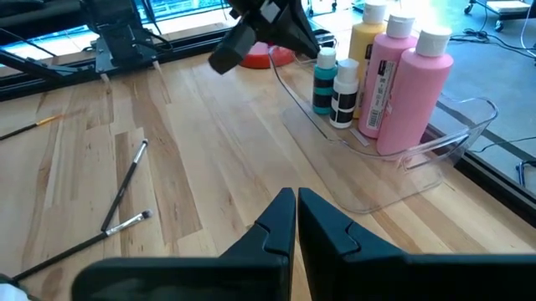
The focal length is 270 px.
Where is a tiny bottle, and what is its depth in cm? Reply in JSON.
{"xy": [347, 82], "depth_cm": 36.9}
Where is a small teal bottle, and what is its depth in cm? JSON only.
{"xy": [327, 59], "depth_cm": 38.2}
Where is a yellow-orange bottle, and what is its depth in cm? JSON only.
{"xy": [369, 28], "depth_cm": 33.9}
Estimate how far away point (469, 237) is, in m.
0.282
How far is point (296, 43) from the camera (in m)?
0.311
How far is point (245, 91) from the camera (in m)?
0.507
